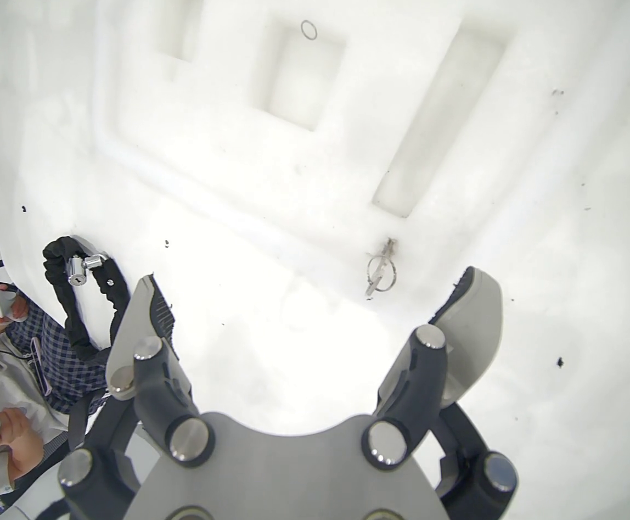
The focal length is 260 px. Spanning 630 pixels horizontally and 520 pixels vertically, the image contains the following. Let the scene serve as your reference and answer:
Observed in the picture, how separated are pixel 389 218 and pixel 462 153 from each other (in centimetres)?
4.8

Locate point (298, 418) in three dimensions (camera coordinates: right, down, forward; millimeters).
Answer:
(-19, 178, 291)

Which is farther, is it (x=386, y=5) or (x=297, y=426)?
(x=297, y=426)

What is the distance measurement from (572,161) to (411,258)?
0.279ft

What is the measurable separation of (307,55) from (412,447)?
0.18 meters

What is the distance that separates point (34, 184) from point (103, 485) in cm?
46.5

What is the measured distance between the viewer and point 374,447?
5.6cm

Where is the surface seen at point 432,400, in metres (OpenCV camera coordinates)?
(0.032, 0.038, 0.071)

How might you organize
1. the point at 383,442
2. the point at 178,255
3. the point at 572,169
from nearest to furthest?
1. the point at 383,442
2. the point at 572,169
3. the point at 178,255

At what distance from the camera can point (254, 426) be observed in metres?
0.33

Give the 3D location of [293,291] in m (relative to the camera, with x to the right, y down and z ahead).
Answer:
(-0.020, 0.028, 0.236)

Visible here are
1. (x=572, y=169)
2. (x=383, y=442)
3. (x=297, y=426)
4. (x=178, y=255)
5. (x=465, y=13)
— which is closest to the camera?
(x=383, y=442)

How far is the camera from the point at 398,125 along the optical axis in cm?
14.0

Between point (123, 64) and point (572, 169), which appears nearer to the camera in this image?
point (572, 169)

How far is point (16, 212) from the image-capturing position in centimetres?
37.0

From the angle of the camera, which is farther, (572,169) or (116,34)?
(116,34)

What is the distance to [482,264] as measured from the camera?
14.3cm

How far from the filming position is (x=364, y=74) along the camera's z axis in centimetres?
13.8

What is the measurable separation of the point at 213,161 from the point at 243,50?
72mm

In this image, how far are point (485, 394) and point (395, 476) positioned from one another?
19.8cm

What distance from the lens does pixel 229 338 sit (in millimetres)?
289

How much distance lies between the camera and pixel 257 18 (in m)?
0.14

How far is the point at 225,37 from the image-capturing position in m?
0.15
